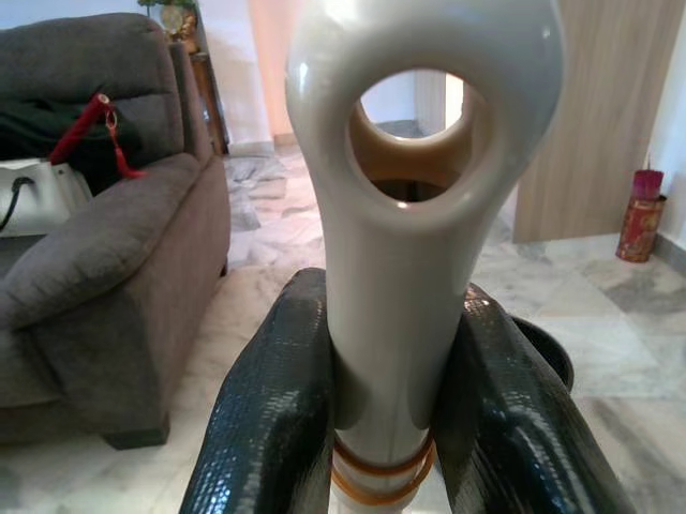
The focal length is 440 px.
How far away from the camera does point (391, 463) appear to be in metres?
0.082

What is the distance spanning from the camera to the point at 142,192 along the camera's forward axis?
994 millimetres

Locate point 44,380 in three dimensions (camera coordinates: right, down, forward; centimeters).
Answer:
(-59.6, 24.3, 85.3)

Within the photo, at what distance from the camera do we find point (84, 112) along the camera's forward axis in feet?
3.253

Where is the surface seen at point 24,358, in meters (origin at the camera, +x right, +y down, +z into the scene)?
(-0.619, 0.193, 0.830)

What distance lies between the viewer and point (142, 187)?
3.318ft

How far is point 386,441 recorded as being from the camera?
7.8cm

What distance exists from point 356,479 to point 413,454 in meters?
0.013

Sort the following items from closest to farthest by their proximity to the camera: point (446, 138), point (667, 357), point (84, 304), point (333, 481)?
point (446, 138) → point (333, 481) → point (84, 304) → point (667, 357)

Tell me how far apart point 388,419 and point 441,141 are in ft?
0.150

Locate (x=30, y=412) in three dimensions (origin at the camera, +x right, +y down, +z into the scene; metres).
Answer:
(-0.658, 0.323, 0.902)

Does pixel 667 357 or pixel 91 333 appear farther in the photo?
pixel 667 357

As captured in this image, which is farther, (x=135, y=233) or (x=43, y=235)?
(x=43, y=235)

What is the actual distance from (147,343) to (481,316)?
916 millimetres

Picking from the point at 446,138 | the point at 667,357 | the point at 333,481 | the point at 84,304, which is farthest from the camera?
the point at 667,357

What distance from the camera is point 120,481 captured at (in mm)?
896

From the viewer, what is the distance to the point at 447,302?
60mm

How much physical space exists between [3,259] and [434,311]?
4.009ft

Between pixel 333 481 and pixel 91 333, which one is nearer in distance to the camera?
pixel 333 481

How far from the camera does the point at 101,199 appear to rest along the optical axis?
0.976 meters

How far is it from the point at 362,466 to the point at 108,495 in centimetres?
102.2

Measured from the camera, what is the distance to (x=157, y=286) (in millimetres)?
907

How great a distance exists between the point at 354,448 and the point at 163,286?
93.8 cm
